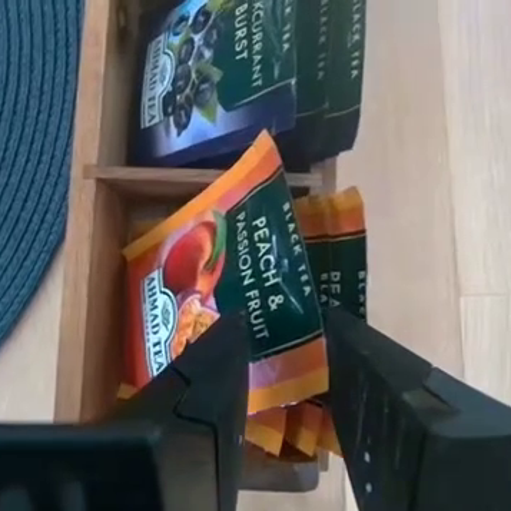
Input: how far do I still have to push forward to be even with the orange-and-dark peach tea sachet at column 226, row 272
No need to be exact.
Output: 1 cm
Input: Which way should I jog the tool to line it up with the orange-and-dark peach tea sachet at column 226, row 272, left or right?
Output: Left
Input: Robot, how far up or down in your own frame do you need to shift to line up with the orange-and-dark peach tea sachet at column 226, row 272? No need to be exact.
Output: 1 cm up
